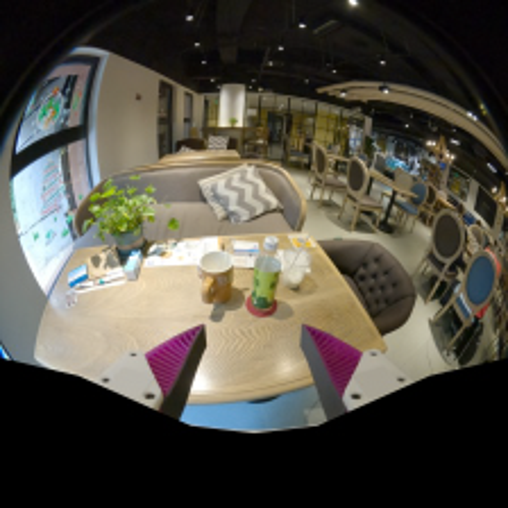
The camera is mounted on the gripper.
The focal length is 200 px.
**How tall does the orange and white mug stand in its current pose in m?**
About 0.128 metres.

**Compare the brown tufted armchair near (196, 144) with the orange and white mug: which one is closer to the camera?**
The orange and white mug.

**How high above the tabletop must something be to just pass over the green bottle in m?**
About 0.210 metres.

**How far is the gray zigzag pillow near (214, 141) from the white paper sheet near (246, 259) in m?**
About 3.790 metres.

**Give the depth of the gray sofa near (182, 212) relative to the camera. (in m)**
About 1.424 metres.

